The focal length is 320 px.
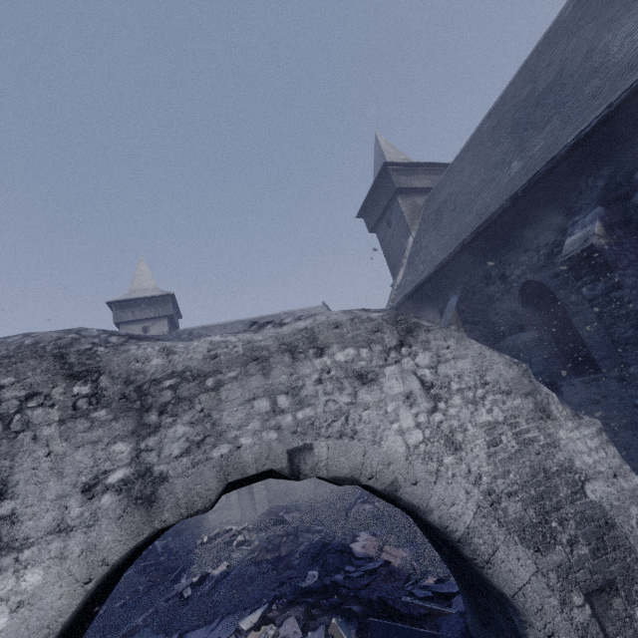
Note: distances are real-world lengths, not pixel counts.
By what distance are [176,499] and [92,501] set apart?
1.49 feet

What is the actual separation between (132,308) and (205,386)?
79.3 feet

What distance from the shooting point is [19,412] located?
6.20 ft

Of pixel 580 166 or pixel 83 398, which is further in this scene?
pixel 580 166

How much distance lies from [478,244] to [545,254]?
6.79 feet

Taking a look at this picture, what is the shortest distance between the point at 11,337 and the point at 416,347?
2.97m

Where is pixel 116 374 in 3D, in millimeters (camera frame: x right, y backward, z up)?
(-1303, -2049, -355)

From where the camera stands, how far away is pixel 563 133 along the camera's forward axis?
23.5 feet

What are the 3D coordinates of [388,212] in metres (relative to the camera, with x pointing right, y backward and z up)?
(3.99, -18.36, 6.11)

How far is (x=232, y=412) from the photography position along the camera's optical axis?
2.06 metres

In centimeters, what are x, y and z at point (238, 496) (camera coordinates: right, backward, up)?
(-445, -1770, -988)

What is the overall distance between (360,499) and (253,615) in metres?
6.53

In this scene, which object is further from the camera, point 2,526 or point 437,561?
point 437,561

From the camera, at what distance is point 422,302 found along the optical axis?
41.5 feet

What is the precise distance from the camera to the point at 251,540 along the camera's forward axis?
11805 mm

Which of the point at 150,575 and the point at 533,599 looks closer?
the point at 533,599

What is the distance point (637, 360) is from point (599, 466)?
4810 mm

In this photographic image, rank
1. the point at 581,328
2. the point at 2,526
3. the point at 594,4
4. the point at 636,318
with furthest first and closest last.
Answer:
1. the point at 594,4
2. the point at 581,328
3. the point at 636,318
4. the point at 2,526

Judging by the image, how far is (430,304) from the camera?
12.2 metres

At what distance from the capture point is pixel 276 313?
1065 inches

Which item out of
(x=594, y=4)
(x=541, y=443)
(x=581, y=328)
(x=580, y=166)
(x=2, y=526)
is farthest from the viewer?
(x=594, y=4)

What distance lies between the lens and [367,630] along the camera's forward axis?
14.3ft

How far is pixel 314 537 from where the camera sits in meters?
9.24
